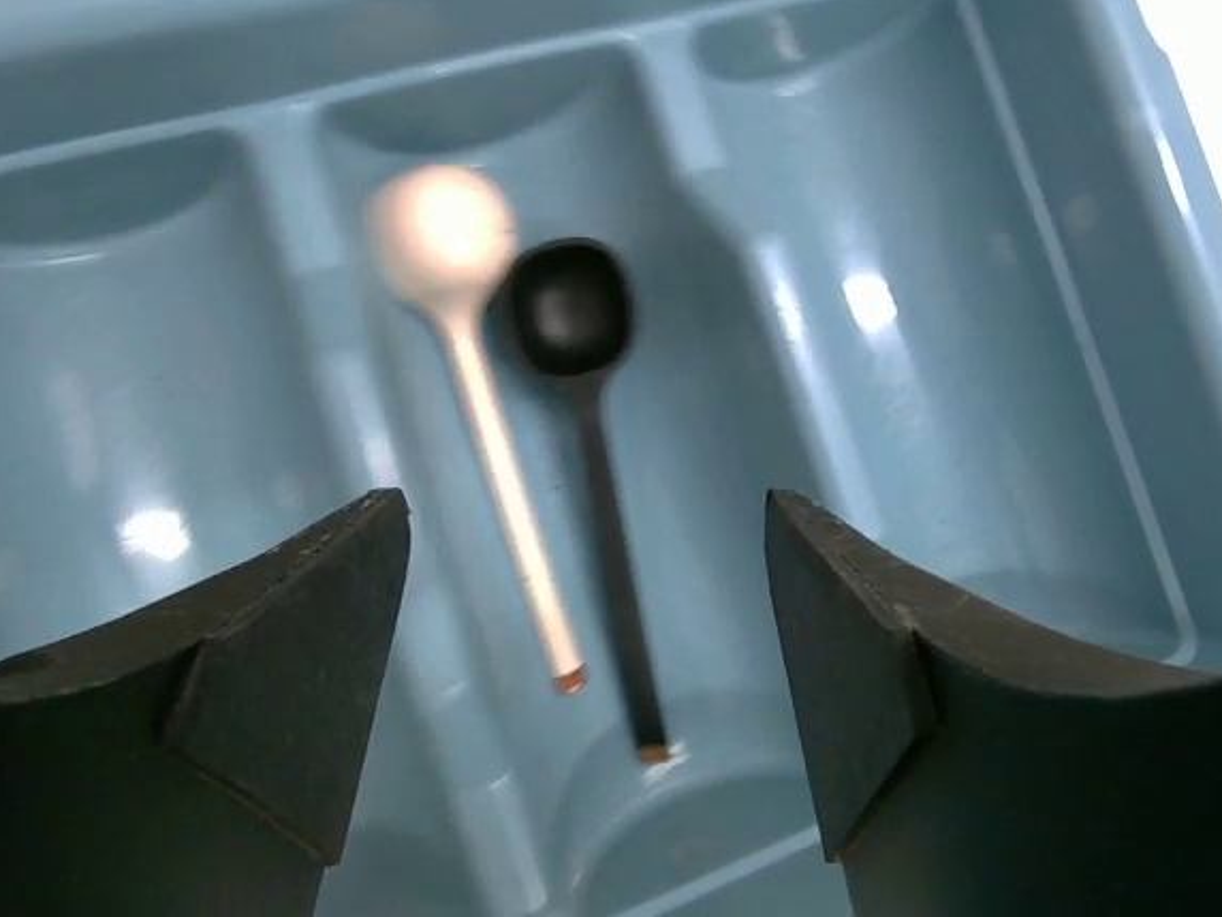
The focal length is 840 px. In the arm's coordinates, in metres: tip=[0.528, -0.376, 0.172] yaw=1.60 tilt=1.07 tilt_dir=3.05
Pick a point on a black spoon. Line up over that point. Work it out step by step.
Black spoon: at (597, 471)
Spot straight below the gripper: (517, 531)
Offset right in the picture ≈ 0.025 m
Offset up in the picture ≈ 0.019 m
Picture right, in the arm's axes = (cos(yaw), sin(yaw)) = (cos(1.60), sin(1.60)) = (-0.029, 1.000)
Picture up, in the arm's axes = (-sin(yaw), cos(yaw)) = (-1.000, -0.029)
Move = offset right × picture right + offset up × picture up = 0.025 × (-0.029, 1.000) + 0.019 × (-1.000, -0.029) = (-0.020, 0.024) m
Goal = tip + move = (0.528, -0.376) + (-0.020, 0.024) = (0.508, -0.352) m
Length of the move = √((-0.020)² + 0.024²) = 0.031 m
Lined up before moving (within 0.02 m)? 0.031 ≥ 0.02, so no
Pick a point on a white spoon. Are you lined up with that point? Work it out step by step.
White spoon: at (490, 447)
Spot straight below the gripper: (517, 531)
Offset right in the picture ≈ -0.009 m
Offset up in the picture ≈ 0.026 m
Picture right, in the arm's axes = (cos(yaw), sin(yaw)) = (cos(1.60), sin(1.60)) = (-0.029, 1.000)
Picture up, in the arm's axes = (-sin(yaw), cos(yaw)) = (-1.000, -0.029)
Move = offset right × picture right + offset up × picture up = -0.009 × (-0.029, 1.000) + 0.026 × (-1.000, -0.029) = (-0.026, -0.010) m
Goal = tip + move = (0.528, -0.376) + (-0.026, -0.010) = (0.502, -0.386) m
Length of the move = √((-0.026)² + (-0.010)²) = 0.028 m
Lined up (within 0.02 m)? 0.028 ≥ 0.02, so no
